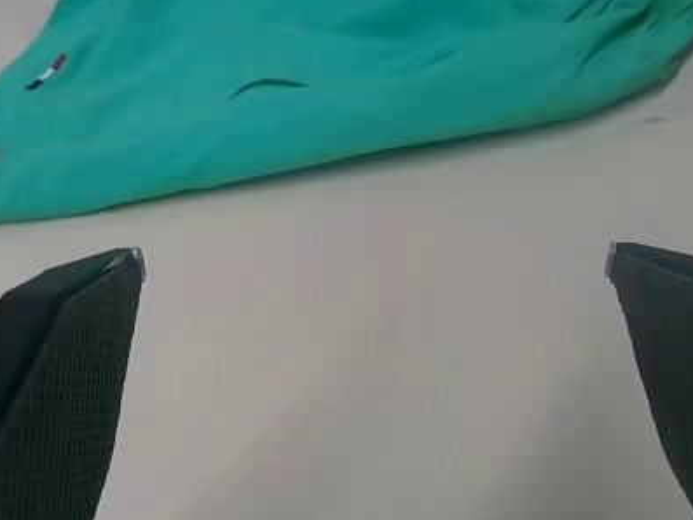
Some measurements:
| the fabric at pixel [49, 74] observed depth | 0.327 m. |
| true distance the fabric at pixel [49, 74] to point [409, 299] | 0.234 m. |
| distance from camera to point [604, 46] | 0.242 m. |
| far object point [260, 84] vs point [369, 369] | Point [260, 84]. |
| z offset point [302, 84] from point [2, 318] | 0.197 m. |
